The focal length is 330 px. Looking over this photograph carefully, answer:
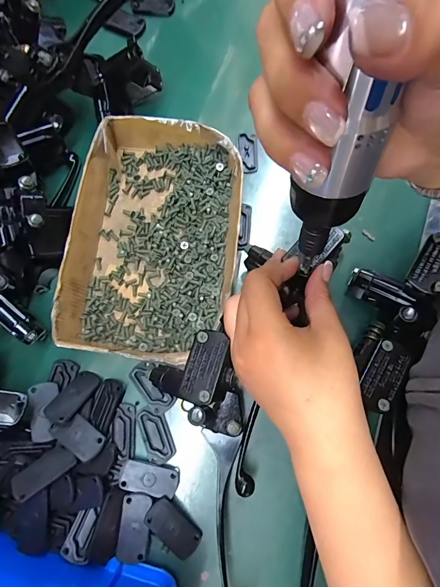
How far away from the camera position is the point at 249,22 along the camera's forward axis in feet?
1.76

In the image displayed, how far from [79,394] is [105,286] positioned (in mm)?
101

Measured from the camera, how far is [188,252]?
0.32 metres

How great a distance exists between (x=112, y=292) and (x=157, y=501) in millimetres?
186

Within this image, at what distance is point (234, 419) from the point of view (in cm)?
26.5

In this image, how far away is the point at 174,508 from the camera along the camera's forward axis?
27.6 cm

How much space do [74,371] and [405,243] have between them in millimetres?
341

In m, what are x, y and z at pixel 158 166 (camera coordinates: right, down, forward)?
(-0.064, -0.132, 0.344)

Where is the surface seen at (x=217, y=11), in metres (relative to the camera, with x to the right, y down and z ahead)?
(-0.004, -0.444, 0.519)

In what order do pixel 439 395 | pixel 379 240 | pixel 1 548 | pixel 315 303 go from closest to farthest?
pixel 439 395 → pixel 315 303 → pixel 1 548 → pixel 379 240

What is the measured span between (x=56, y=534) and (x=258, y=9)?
71.4 cm

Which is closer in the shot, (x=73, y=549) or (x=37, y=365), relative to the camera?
(x=73, y=549)

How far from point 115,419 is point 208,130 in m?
0.28

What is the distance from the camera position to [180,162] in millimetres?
337

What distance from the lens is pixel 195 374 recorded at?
0.775 ft

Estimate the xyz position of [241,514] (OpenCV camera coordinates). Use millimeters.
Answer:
(18, 191, 285)

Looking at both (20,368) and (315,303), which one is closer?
(315,303)

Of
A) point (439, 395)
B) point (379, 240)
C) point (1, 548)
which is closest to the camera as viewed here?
point (439, 395)

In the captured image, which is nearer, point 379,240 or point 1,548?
point 1,548

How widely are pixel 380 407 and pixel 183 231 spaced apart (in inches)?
8.92

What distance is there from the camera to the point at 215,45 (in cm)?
56.7

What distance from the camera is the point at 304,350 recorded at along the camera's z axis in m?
0.20

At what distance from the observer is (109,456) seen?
0.28 metres
